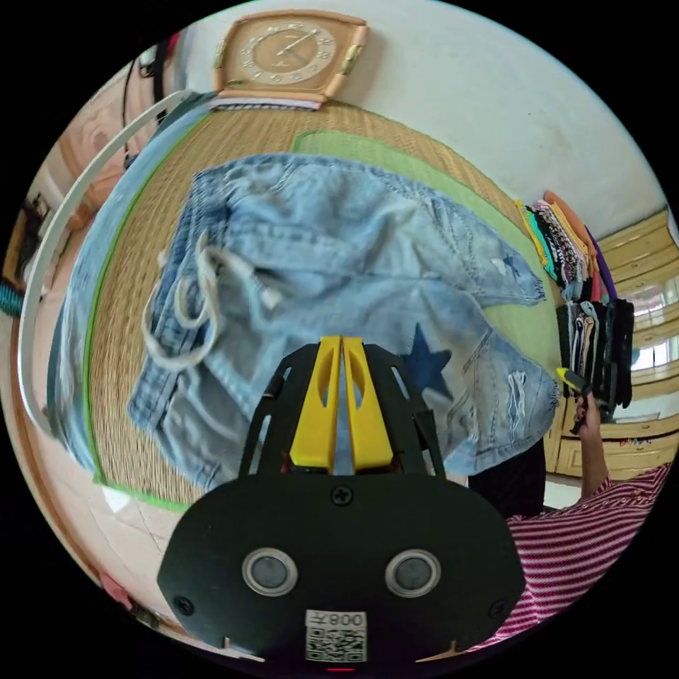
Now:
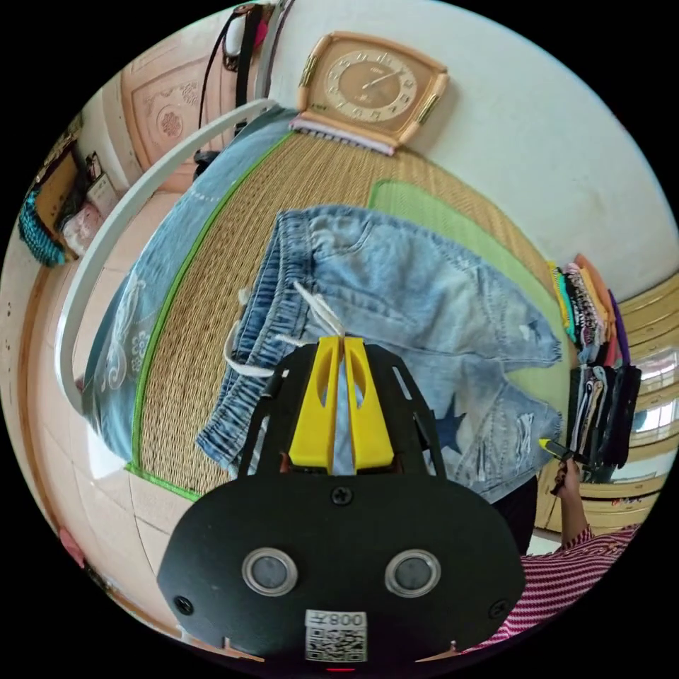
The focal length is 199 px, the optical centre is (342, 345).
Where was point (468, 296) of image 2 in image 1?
[421, 221]
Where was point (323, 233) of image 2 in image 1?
[239, 181]
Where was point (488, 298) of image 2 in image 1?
[449, 229]
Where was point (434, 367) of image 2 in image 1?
[390, 294]
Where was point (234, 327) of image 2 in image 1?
[150, 298]
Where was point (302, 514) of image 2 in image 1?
on the gripper
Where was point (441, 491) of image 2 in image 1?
on the gripper
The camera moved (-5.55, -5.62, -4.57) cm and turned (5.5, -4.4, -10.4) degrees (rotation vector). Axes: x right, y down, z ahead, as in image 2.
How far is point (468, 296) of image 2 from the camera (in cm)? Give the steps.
Same point in image 1: (421, 221)
Lens distortion: too large to triangulate
Estimated depth ≈ 33.8 cm
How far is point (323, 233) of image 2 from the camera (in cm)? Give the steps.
Same point in image 1: (239, 181)
Lens distortion: too large to triangulate
Estimated depth ≈ 26.8 cm
